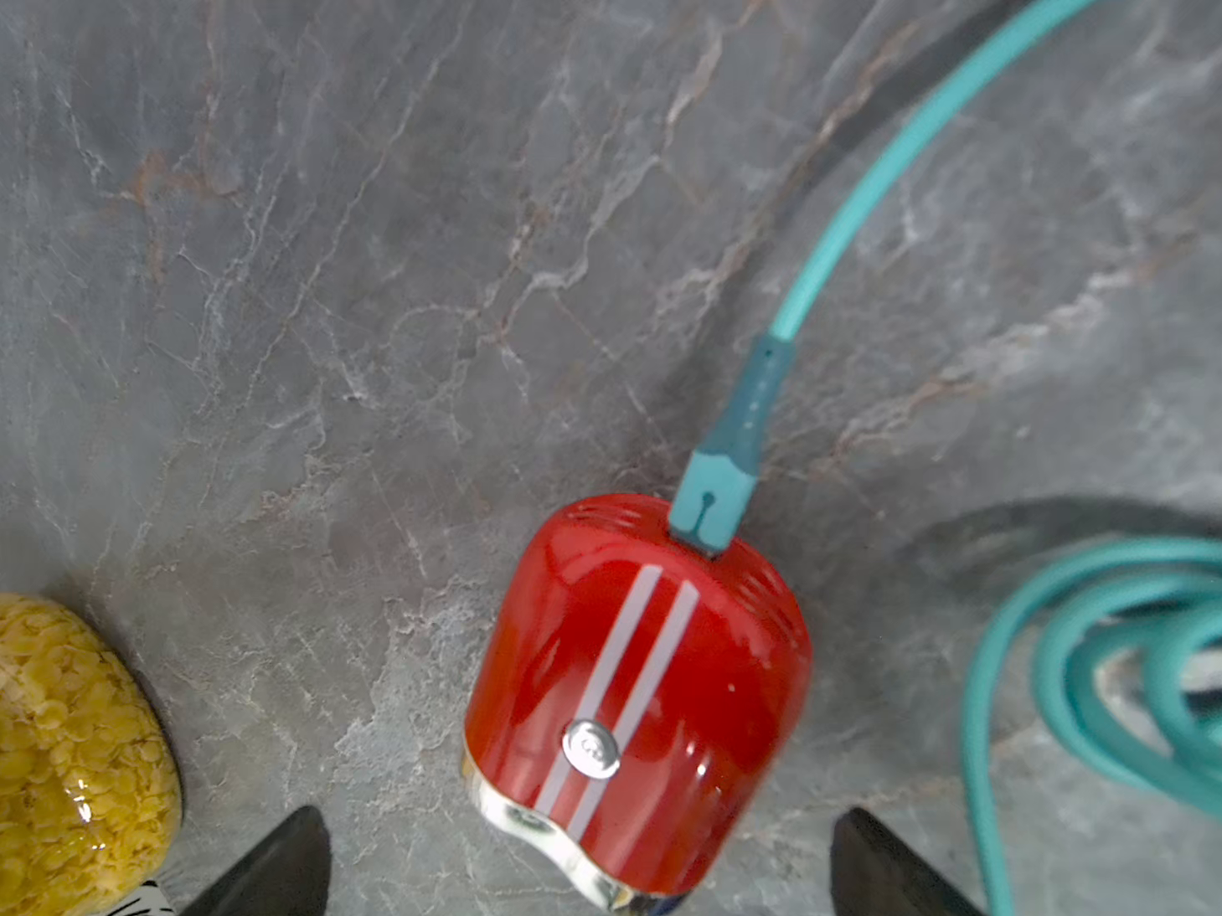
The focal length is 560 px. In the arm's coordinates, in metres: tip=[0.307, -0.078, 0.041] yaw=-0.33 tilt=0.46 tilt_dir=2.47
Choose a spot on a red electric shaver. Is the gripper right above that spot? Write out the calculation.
Red electric shaver: at (631, 706)
Going straight down, the gripper lands at: (588, 814)
Offset right in the image ≈ 0.006 m
Offset up in the image ≈ 0.021 m
Image right, in the arm's axes = (cos(yaw), sin(yaw)) = (cos(-0.33), sin(-0.33)) = (0.946, -0.324)
Image up, in the arm's axes = (-sin(yaw), cos(yaw)) = (0.324, 0.946)
Move = offset right × image right + offset up × image up = 0.006 × (0.946, -0.324) + 0.021 × (0.324, 0.946) = (0.012, 0.018) m
Goal = tip + move = (0.307, -0.078) + (0.012, 0.018) = (0.319, -0.060) m
Distance to move = √(0.012² + 0.018²) = 0.022 m
Lined up (within 0.02 m)? 0.022 ≥ 0.02, so no
